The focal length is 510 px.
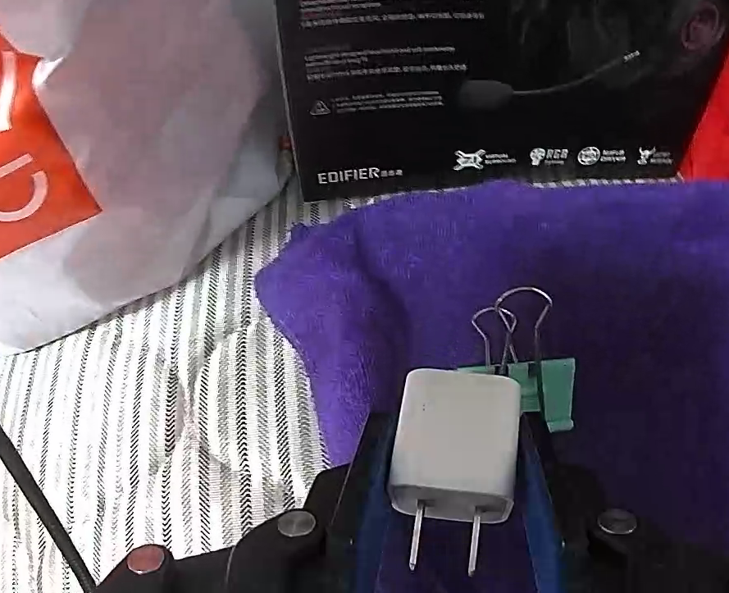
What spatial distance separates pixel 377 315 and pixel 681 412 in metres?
0.12

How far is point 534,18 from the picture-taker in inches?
6.62

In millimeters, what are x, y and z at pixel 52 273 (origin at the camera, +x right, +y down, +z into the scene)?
(-115, -8, 158)

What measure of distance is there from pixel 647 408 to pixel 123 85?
206mm

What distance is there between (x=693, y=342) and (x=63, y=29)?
9.45 inches

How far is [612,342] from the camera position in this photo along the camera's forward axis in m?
0.18

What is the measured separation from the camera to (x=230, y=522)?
16.1 centimetres

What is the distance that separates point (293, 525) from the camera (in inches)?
3.07

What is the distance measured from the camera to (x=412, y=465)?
0.321 ft

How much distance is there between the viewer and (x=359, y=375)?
0.15m

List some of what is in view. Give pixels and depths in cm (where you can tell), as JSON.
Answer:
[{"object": "striped bed", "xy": [118, 467], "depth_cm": 17.5}, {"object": "white wall charger", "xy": [458, 443], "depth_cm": 9.9}, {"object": "green binder clip", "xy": [532, 377]}, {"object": "purple towel", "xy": [692, 320], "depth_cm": 18.3}]

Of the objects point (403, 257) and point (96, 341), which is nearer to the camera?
point (403, 257)

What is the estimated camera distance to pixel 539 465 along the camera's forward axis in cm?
8.9

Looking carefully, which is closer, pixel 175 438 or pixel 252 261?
pixel 175 438

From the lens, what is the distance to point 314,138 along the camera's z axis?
0.21 metres

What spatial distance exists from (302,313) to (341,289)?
16 mm

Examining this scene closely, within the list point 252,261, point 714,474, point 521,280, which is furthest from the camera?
point 252,261

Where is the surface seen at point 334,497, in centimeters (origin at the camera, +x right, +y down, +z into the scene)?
(-0.6, 3.6, 8.7)
